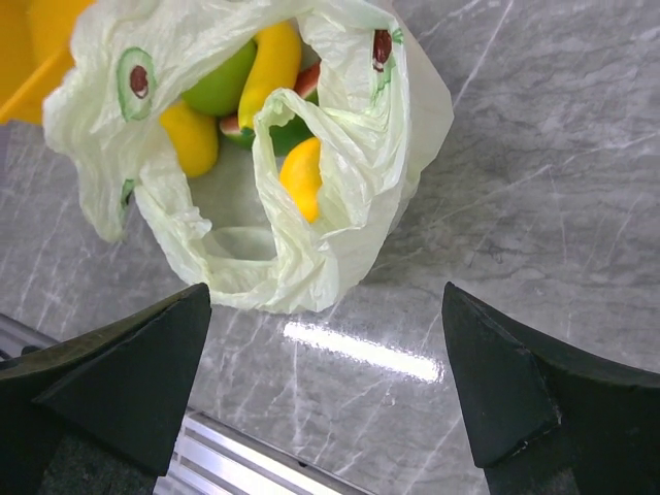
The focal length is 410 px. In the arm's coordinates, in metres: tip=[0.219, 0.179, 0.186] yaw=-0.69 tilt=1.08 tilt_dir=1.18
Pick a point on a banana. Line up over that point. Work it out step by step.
Banana: at (266, 62)
Spot straight below the gripper: (446, 296)
Gap right in the image ≈ -0.117 m
Gap up in the image ≈ 0.183 m
Image right, in the arm's axes = (cos(yaw), sin(yaw)) = (cos(-0.69), sin(-0.69)) = (0.771, -0.637)
Image up, in the arm's axes = (-sin(yaw), cos(yaw)) = (0.637, 0.771)
Move = gap right · image right + gap up · image up = -0.117 · (0.771, -0.637) + 0.183 · (0.637, 0.771) = (0.026, 0.216) m
Target = tip + move = (0.219, 0.179) + (0.026, 0.216) = (0.245, 0.395) m
Distance to move = √(0.026² + 0.216²) = 0.218 m
Lined up before the move (within 0.02 m)? 0.218 ≥ 0.02, so no
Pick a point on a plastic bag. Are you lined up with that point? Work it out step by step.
Plastic bag: at (351, 222)
Spot straight below the gripper: (446, 296)
Gap right in the image ≈ -0.018 m
Gap up in the image ≈ 0.038 m
Image right, in the arm's axes = (cos(yaw), sin(yaw)) = (cos(-0.69), sin(-0.69)) = (0.771, -0.637)
Image up, in the arm's axes = (-sin(yaw), cos(yaw)) = (0.637, 0.771)
Move = gap right · image right + gap up · image up = -0.018 · (0.771, -0.637) + 0.038 · (0.637, 0.771) = (0.010, 0.041) m
Target = tip + move = (0.219, 0.179) + (0.010, 0.041) = (0.229, 0.220) m
Distance to move = √(0.010² + 0.041²) = 0.042 m
Lined up (within 0.02 m)? 0.042 ≥ 0.02, so no
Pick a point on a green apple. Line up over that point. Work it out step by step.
Green apple: at (222, 83)
Spot straight below the gripper: (446, 296)
Gap right in the image ≈ -0.171 m
Gap up in the image ≈ 0.182 m
Image right, in the arm's axes = (cos(yaw), sin(yaw)) = (cos(-0.69), sin(-0.69)) = (0.771, -0.637)
Image up, in the arm's axes = (-sin(yaw), cos(yaw)) = (0.637, 0.771)
Move = gap right · image right + gap up · image up = -0.171 · (0.771, -0.637) + 0.182 · (0.637, 0.771) = (-0.016, 0.249) m
Target = tip + move = (0.219, 0.179) + (-0.016, 0.249) = (0.203, 0.428) m
Distance to move = √((-0.016)² + 0.249²) = 0.250 m
Lined up before the move (within 0.02 m)? 0.250 ≥ 0.02, so no
